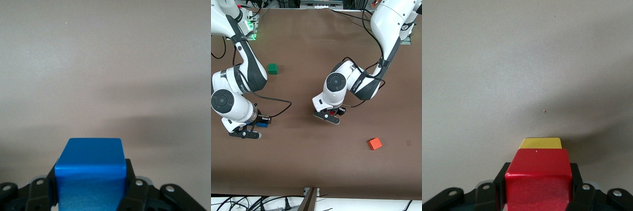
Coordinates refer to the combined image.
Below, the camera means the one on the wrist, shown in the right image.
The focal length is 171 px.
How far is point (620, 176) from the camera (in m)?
0.25
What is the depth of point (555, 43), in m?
0.23
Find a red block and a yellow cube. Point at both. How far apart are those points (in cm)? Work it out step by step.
Red block: at (538, 178), depth ≈ 12.3 cm
Yellow cube: at (540, 144), depth ≈ 21.3 cm
Difference across the image ≈ 0.7 cm
Depth difference = 21.3 - 12.3 = 9.0 cm
Straight-line distance = √(difference across the image² + depth difference²) = √(0.7² + 9.0²) = 9.0 cm
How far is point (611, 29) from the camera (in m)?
0.23
